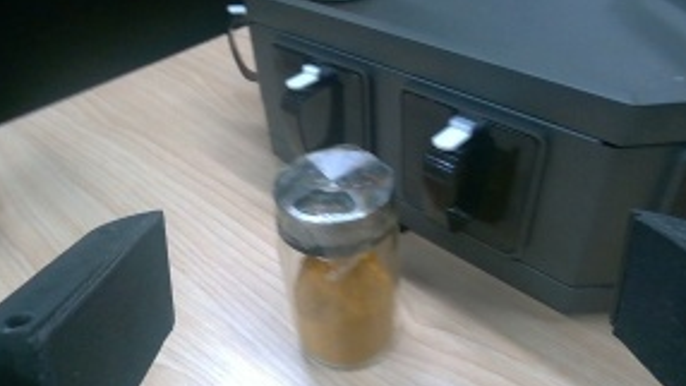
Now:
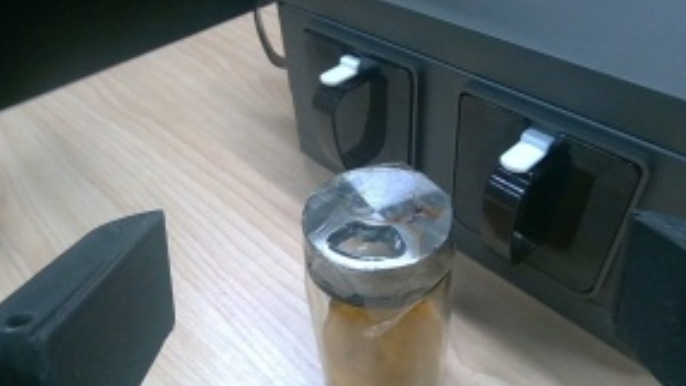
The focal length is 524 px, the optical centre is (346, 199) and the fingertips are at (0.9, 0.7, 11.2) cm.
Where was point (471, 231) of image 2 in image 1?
[418, 209]
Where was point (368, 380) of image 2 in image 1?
[332, 326]
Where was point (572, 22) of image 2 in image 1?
[492, 33]
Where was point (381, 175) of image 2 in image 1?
[336, 155]
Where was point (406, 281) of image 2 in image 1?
[356, 232]
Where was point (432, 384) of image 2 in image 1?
[388, 334]
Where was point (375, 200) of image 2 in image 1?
[331, 173]
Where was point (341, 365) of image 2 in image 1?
[309, 315]
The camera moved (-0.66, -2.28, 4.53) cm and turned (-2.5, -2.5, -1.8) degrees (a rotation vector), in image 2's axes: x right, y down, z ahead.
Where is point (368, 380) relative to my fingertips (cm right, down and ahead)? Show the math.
Match in image 1: (332, 326)
Lens distortion: small
Corrected for the turn = (332, 326) rotated by (2.5, 2.5, 1.8) degrees = (351, 302)
Disparity in y = 302 - 380 = -78 px
Pixels from centre = 302 - 199 = 103 px
Depth = (focal length × move down - pixels from centre × move ahead) / disparity = (524 × (-2.28) - 103 × 4.53) / (-78) = (-1194.72 - 466.59) / (-78) = -1661.31 / (-78) = 21.3 cm
Right of the camera = (x - centre x) × depth / focal length = (368 - 346) × 21.3 / 524 = 0.9 cm
Down from the camera = (y - centre y) × depth / focal length = (380 - 199) × 21.3 / 524 = 7.4 cm
From the fingertips = (right, down, depth) - fingertips = (0.9, 7.4, 21.3) - (0.9, 0.7, 11.2) = (0.0, 6.7, 10.1) cm
Between the fingers? no
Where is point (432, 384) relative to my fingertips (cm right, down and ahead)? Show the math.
Match in image 1: (388, 334)
Lens distortion: small
Corrected for the turn = (388, 334) rotated by (2.5, 2.5, 1.8) degrees = (407, 312)
Disparity in y = 312 - 384 = -72 px
Pixels from centre = 312 - 199 = 113 px
Depth = (focal length × move down - pixels from centre × move ahead) / disparity = (524 × (-2.28) - 113 × 4.53) / (-72) = (-1194.72 - 511.89) / (-72) = -1706.61 / (-72) = 23.7 cm
Right of the camera = (x - centre x) × depth / focal length = (432 - 346) × 23.7 / 524 = 3.9 cm
Down from the camera = (y - centre y) × depth / focal length = (384 - 199) × 23.7 / 524 = 8.4 cm
From the fingertips = (right, down, depth) - fingertips = (3.9, 8.4, 23.7) - (0.9, 0.7, 11.2) = (3.0, 7.7, 12.5) cm
Between the fingers? no
